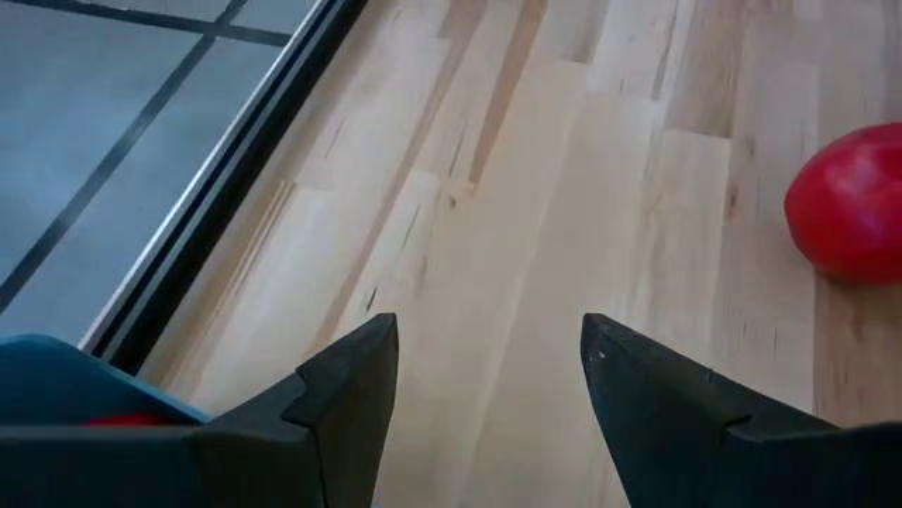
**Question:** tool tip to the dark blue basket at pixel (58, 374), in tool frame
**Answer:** left: 171 millimeters, down: 52 millimeters and forward: 59 millimeters

